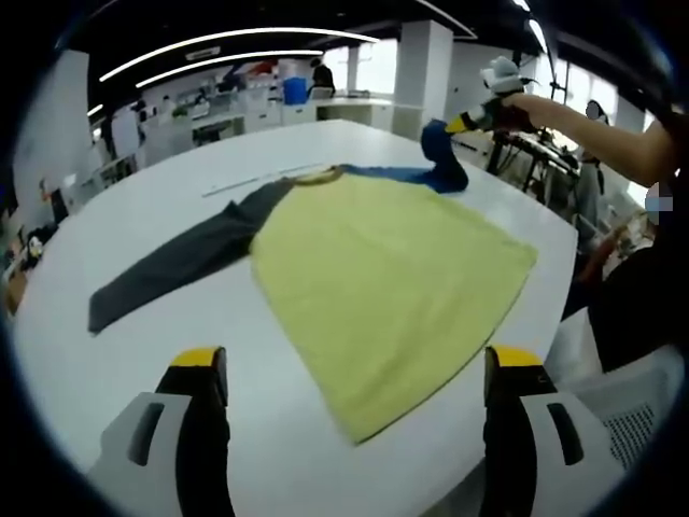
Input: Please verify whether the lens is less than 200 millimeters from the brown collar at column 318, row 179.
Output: No.
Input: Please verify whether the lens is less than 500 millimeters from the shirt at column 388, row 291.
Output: Yes.
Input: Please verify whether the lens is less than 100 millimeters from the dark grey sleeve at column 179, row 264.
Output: No.
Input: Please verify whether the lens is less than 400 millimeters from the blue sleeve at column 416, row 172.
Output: No.
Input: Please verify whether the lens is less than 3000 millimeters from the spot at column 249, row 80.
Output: No.
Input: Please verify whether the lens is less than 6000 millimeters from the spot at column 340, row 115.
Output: Yes.
